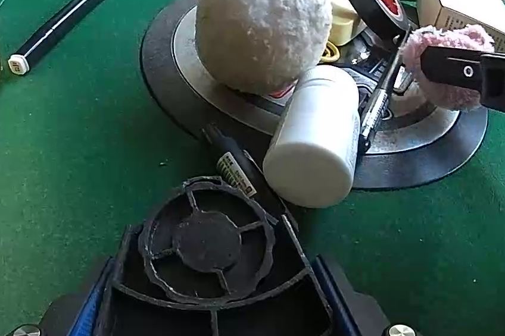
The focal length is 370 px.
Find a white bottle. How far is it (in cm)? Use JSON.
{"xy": [314, 150], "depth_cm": 11.9}
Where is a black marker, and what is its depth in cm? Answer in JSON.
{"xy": [82, 5], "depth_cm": 24.3}
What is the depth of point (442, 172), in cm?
15.3
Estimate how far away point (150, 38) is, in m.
0.224
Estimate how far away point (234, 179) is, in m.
0.141
